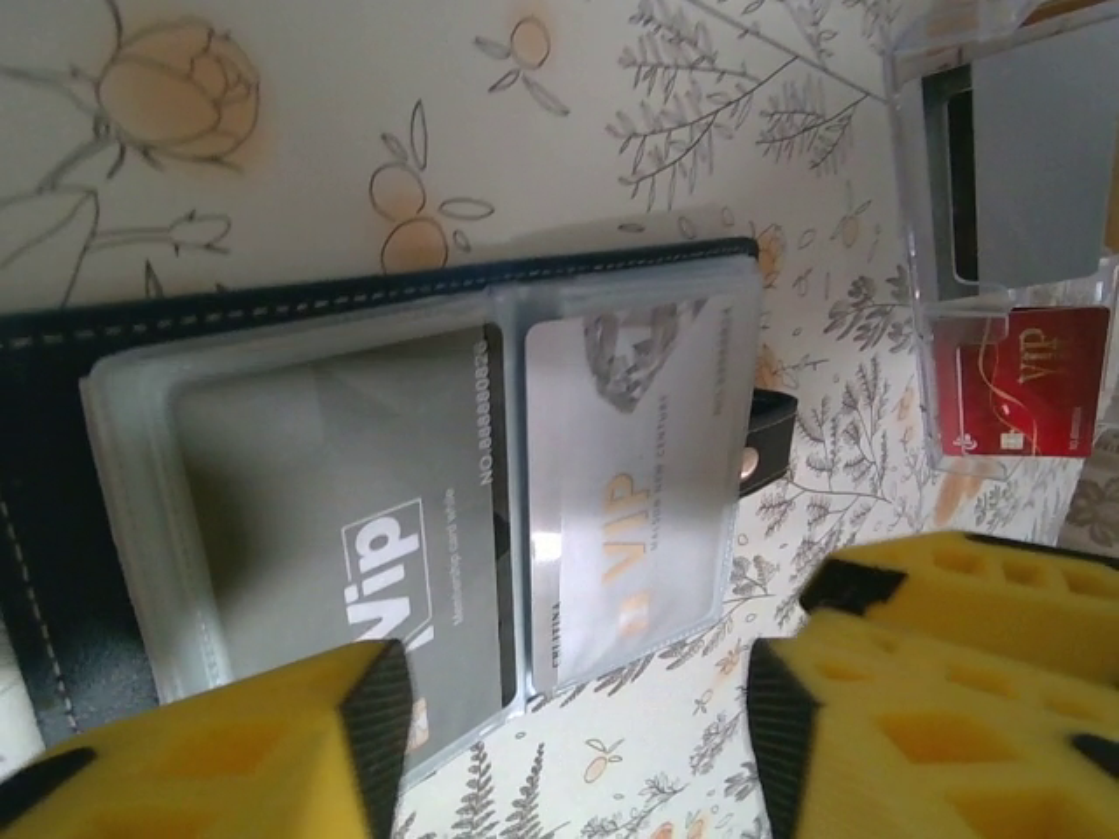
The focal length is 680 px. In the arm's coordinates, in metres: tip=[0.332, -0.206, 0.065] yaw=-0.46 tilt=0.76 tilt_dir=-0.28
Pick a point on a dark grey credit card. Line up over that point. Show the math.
Dark grey credit card: pixel (347, 472)
Going straight down, the gripper lands at: (427, 565)
Error right in the image ≈ -0.012 m
Error up in the image ≈ 0.022 m
Image right, in the arm's axes = (cos(yaw), sin(yaw)) = (cos(-0.46), sin(-0.46)) = (0.896, -0.444)
Image up, in the arm's axes = (-sin(yaw), cos(yaw)) = (0.444, 0.896)
Move = error right · image right + error up · image up = -0.012 · (0.896, -0.444) + 0.022 · (0.444, 0.896) = (-0.001, 0.025) m
New position = tip + move = (0.332, -0.206) + (-0.001, 0.025) = (0.331, -0.181) m
Distance to move = √((-0.001)² + 0.025²) = 0.025 m
Lined up before the move (within 0.02 m)? 0.025 ≥ 0.02, so no
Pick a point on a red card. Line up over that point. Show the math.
Red card: pixel (1020, 394)
Going straight down, the gripper lands at: (427, 565)
Error right in the image ≈ 0.261 m
Error up in the image ≈ -0.018 m (as if seen from straight overhead; perspective puts the point's pixel above the landing spot)
Image right, in the arm's axes = (cos(yaw), sin(yaw)) = (cos(-0.46), sin(-0.46)) = (0.896, -0.444)
Image up, in the arm's axes = (-sin(yaw), cos(yaw)) = (0.444, 0.896)
Move = error right · image right + error up · image up = 0.261 · (0.896, -0.444) + (-0.018) · (0.444, 0.896) = (0.226, -0.132) m
New position = tip + move = (0.332, -0.206) + (0.226, -0.132) = (0.558, -0.338) m
Distance to move = √(0.226² + (-0.132)²) = 0.262 m
Lined up before the move (within 0.02 m)? 0.262 ≥ 0.02, so no
